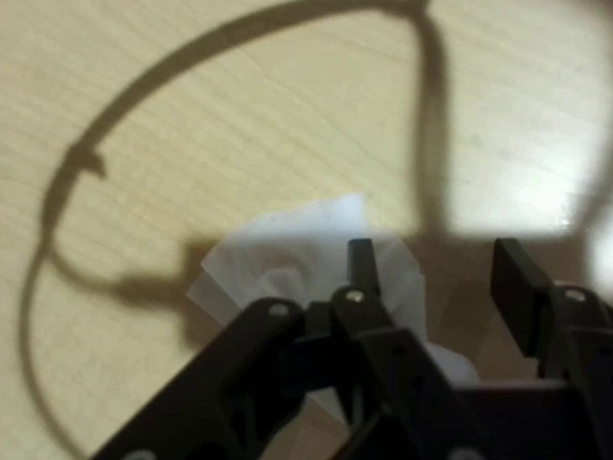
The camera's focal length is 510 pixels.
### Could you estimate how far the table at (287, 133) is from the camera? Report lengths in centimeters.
The table at (287, 133) sits about 19.9 centimeters away.

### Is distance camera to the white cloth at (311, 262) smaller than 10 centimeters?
no

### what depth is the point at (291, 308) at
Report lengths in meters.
The depth is 0.121 meters.

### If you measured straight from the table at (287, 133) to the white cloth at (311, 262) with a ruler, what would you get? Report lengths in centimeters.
Just about 5.1 centimeters.

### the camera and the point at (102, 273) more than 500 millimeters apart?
no

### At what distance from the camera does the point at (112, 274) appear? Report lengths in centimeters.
Somewhere near 21.5 centimeters.

